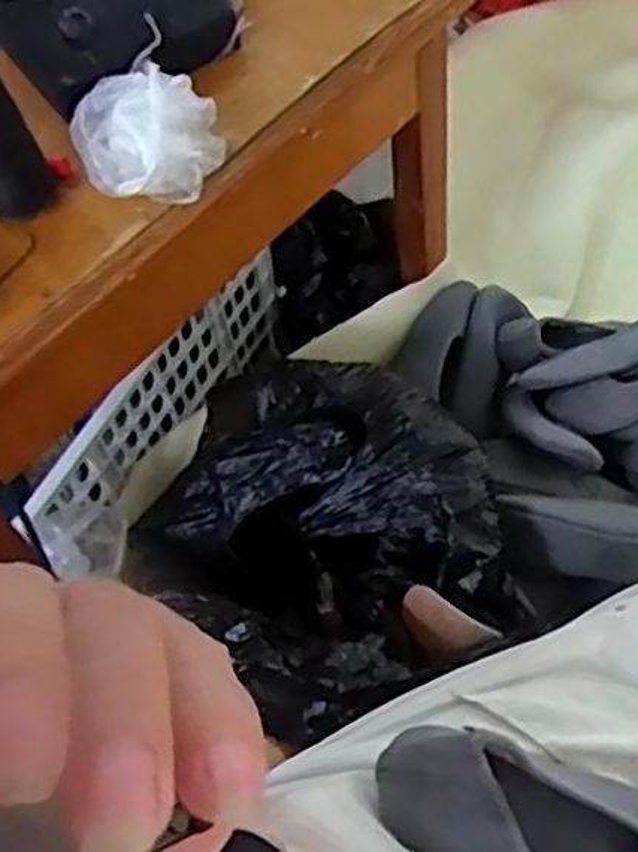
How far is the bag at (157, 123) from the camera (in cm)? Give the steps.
Endpoints: (70, 139), (225, 140)
Physical size ≈ 10.6 cm
Apparent size = √((225 - 70)² + (140 - 139)²) = 155 px
Focal length ≈ 890 px
Distance from the camera = focal length × physical size / apparent size = 890 × 10.6 / 155 = 60.9 cm
